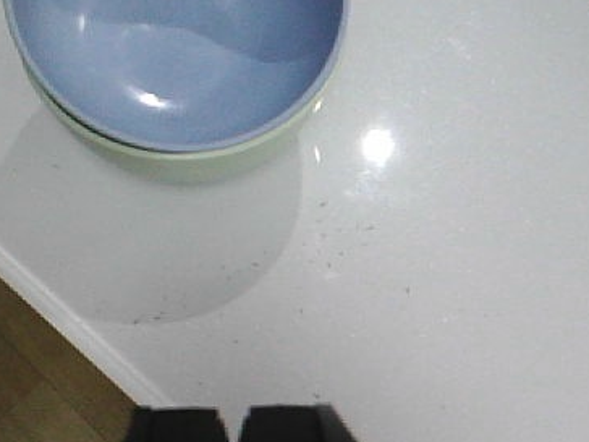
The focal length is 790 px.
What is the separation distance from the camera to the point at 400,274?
350 millimetres

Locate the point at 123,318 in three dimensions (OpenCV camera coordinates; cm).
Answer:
(-7.2, 4.1, 33.0)

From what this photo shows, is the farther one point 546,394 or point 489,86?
point 489,86

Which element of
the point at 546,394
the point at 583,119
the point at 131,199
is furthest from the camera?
the point at 583,119

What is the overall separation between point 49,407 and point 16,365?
75mm

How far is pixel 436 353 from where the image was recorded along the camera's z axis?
33.6 centimetres

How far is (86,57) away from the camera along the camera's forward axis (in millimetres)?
356

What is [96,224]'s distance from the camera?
0.348 m

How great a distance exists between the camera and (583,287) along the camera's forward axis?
1.166 feet

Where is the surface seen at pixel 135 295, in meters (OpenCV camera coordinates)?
(-0.068, 0.032, 0.335)

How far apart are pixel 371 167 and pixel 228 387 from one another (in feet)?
0.402

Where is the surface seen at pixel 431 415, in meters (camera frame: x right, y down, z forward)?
(0.055, 0.078, 0.324)

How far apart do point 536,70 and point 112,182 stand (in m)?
0.212

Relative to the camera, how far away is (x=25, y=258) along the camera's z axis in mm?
338

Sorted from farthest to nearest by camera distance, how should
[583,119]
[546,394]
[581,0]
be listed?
[581,0]
[583,119]
[546,394]

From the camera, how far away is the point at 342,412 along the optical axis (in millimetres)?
322

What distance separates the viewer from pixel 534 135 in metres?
0.389

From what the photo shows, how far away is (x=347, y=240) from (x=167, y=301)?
3.30 inches

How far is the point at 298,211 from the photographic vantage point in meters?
0.360

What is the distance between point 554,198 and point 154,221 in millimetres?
180

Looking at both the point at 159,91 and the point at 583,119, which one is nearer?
the point at 159,91

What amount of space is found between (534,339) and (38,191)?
0.736 feet
